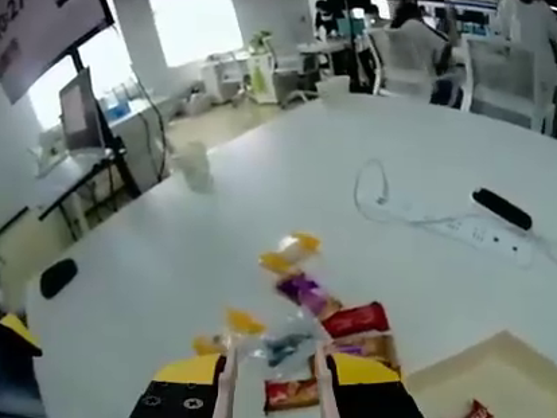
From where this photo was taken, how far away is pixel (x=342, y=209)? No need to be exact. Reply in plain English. The distance between the lens and pixel (x=342, y=209) is 0.46 m.
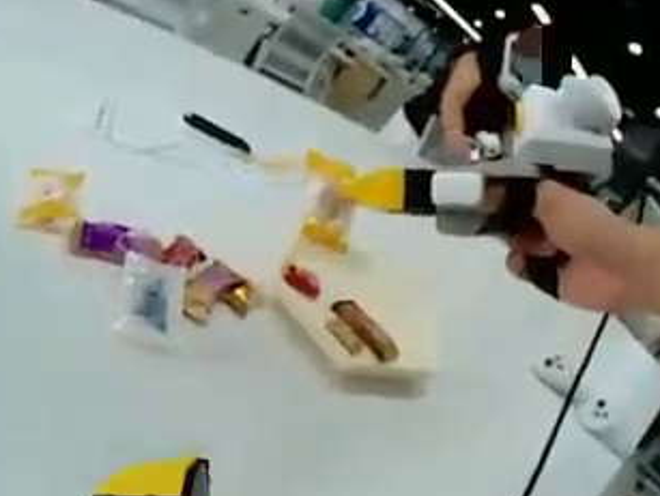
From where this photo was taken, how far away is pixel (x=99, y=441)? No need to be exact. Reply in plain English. The distance between the lens and pixel (x=99, y=441) is 0.24 m.
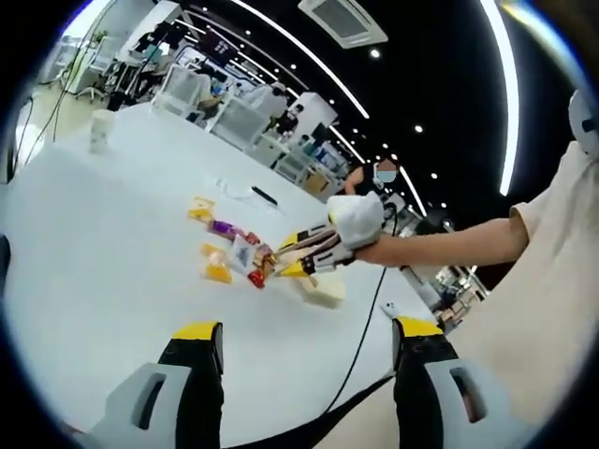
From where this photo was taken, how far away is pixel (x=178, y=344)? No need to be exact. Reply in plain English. The distance between the lens and pixel (x=178, y=344) is 0.07 m.
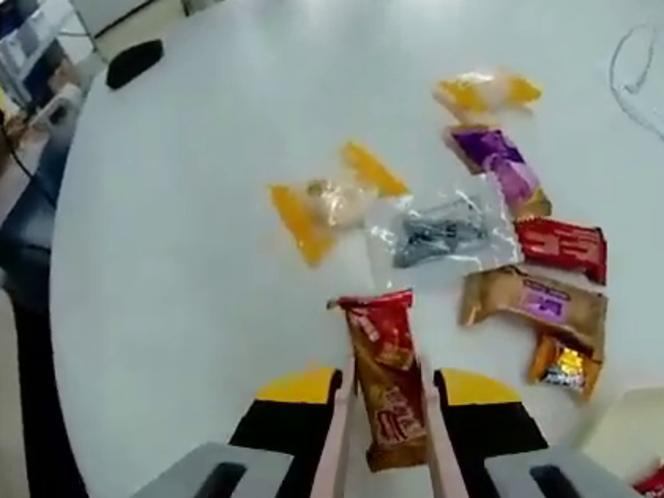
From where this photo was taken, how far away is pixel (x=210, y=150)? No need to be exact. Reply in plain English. The distance between the lens and pixel (x=210, y=150) is 0.26 m.
